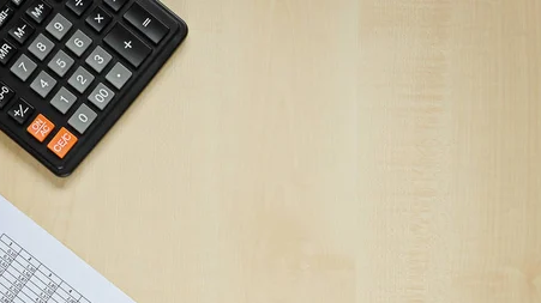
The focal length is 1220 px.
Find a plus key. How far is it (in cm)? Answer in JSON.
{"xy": [127, 44], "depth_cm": 93.0}
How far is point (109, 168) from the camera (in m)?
0.95
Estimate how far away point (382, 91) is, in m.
0.95
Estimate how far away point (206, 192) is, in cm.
94.5
